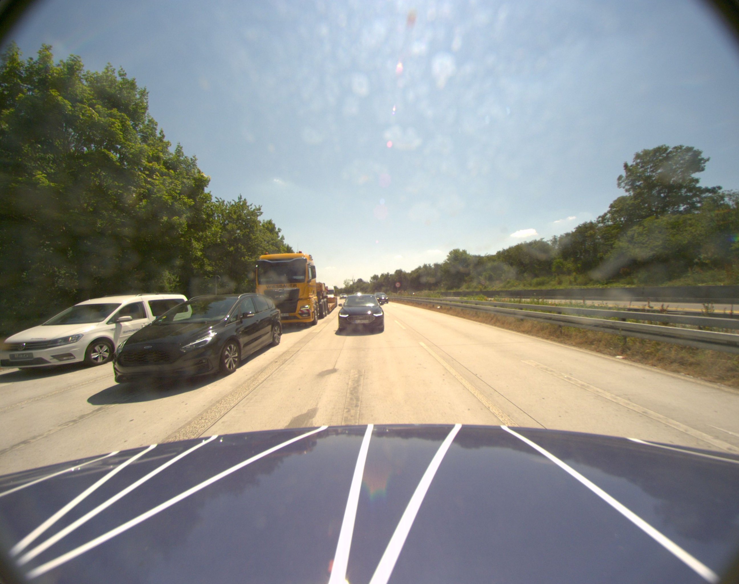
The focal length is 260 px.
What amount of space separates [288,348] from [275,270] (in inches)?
261

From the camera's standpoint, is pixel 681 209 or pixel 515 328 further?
pixel 681 209

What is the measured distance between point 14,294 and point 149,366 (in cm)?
1222

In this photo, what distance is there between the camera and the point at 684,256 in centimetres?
1928

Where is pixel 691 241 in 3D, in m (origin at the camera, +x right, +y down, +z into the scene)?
(23.73, -3.91, 19.21)

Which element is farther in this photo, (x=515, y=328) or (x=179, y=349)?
(x=515, y=328)

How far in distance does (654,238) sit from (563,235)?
39.6 feet

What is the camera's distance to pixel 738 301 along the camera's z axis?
14.9 m

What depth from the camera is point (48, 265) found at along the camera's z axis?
11415 mm

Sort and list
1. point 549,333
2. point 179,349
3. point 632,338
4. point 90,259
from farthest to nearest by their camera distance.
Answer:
point 90,259 > point 549,333 > point 632,338 > point 179,349

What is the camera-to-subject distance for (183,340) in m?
4.67

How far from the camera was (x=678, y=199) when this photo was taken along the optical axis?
76.7ft

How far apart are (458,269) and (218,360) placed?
5532 centimetres

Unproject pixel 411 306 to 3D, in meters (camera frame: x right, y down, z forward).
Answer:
(4.12, 1.18, 26.51)

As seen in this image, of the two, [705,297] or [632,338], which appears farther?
[705,297]

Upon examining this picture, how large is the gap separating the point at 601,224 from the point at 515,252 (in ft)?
39.5

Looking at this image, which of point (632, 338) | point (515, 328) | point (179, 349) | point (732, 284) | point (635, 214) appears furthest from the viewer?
point (635, 214)

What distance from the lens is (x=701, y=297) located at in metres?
16.4

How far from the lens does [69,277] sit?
13.9 m

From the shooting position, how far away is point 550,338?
312 inches

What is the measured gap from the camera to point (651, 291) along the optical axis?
753 inches

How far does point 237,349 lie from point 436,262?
63.2 m

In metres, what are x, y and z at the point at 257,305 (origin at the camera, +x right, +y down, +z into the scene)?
(-3.16, 0.29, 7.19)
